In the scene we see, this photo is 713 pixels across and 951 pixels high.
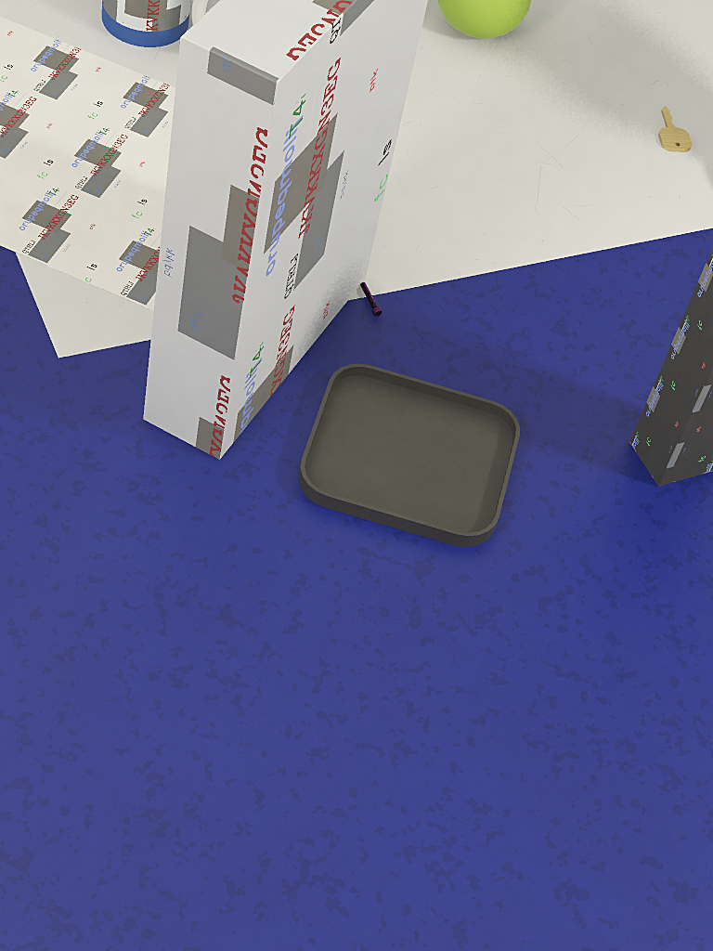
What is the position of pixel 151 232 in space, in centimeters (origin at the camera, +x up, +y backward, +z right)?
(16.8, -125.6, -14.1)

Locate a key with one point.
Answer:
(673, 136)

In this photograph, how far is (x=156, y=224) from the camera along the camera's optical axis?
49.65 inches

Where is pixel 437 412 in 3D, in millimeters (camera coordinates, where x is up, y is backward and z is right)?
(41, -1190, 53)

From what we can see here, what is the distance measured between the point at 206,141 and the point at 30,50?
1.476 ft

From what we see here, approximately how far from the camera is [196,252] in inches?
40.19

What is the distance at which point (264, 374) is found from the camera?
114.1cm

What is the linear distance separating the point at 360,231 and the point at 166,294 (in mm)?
180

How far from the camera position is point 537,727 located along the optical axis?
105.6cm

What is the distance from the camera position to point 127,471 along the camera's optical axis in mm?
1125

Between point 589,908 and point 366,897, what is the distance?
0.123m

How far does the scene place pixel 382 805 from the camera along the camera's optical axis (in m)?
1.009

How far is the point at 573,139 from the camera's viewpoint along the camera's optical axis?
1386mm

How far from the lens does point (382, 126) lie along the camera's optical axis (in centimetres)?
111.8

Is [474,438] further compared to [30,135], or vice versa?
[30,135]

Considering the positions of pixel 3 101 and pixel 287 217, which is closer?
pixel 287 217

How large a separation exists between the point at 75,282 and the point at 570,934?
53.8 centimetres

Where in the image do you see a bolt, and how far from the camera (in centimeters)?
[370, 299], 124.2 centimeters

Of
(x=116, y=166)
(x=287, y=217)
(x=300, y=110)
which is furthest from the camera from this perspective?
(x=116, y=166)
